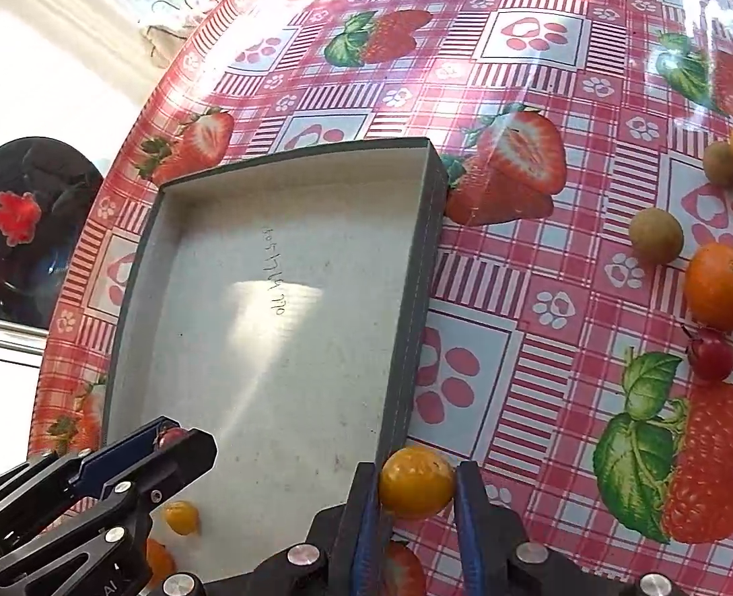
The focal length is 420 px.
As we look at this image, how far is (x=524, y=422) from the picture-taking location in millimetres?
168

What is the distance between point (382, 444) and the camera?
159 mm

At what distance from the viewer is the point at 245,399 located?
0.747 ft

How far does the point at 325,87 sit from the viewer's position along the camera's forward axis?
0.29 meters

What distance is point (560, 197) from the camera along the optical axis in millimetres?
193

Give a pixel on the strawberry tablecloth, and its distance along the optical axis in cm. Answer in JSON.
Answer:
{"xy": [560, 81], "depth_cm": 21.4}

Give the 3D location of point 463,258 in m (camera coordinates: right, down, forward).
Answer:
(0.048, -0.020, 0.202)

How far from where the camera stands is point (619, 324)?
163mm

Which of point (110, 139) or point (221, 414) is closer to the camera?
point (221, 414)

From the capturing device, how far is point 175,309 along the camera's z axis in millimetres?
279

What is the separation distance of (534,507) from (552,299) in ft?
0.32

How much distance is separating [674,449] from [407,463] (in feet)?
0.42

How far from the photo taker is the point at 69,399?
0.899 ft

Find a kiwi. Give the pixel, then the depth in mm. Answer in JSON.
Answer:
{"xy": [655, 236], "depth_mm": 149}

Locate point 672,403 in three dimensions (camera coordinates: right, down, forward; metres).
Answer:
(0.134, 0.041, 0.142)

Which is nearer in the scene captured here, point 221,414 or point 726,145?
point 726,145

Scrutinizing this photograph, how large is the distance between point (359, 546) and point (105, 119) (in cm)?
131.7

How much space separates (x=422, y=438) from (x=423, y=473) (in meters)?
0.08

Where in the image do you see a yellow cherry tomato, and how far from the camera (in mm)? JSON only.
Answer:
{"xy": [416, 481], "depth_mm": 102}
